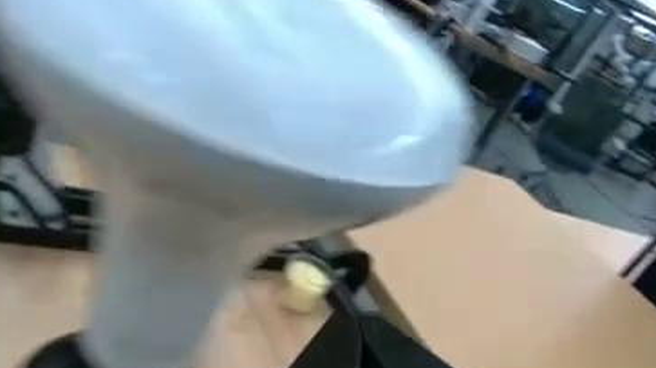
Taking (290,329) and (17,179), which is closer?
(17,179)

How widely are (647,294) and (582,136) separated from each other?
3.939 meters

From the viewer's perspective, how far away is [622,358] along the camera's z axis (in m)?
0.866

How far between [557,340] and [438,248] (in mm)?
207

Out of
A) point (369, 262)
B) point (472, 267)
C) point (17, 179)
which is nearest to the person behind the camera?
point (17, 179)

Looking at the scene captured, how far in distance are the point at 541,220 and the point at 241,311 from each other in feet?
3.022

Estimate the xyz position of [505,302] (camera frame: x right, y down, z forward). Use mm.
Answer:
(251, 169, 836)

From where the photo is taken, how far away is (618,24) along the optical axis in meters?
5.137

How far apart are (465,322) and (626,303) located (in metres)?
0.530

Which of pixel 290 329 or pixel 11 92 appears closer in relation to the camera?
pixel 11 92

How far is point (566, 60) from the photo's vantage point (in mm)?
5191

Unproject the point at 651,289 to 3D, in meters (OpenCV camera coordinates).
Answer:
(0.668, 0.220, 1.226)

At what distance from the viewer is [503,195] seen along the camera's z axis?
131.6cm

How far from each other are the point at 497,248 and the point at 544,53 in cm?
282.2

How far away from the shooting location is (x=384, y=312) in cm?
68.2

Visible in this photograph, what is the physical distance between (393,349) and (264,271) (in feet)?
1.788

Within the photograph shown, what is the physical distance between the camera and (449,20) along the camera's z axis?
324.1cm

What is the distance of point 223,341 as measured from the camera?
50.0cm

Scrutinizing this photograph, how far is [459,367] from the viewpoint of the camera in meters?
0.628

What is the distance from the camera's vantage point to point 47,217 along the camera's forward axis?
488mm

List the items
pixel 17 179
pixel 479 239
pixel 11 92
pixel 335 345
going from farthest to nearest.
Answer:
pixel 479 239 > pixel 17 179 > pixel 11 92 > pixel 335 345

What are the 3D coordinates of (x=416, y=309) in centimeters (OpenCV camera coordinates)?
(10.4, 14.9, 68.8)

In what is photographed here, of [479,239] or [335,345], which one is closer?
[335,345]
